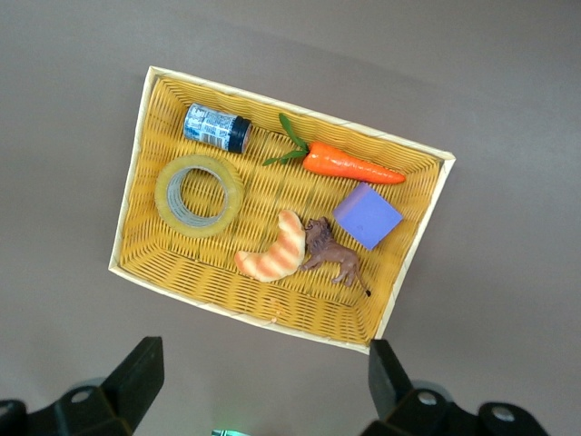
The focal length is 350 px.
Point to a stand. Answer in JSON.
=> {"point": null}
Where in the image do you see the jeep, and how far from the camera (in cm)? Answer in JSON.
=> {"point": null, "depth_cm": null}
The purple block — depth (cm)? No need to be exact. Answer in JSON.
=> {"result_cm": 45}
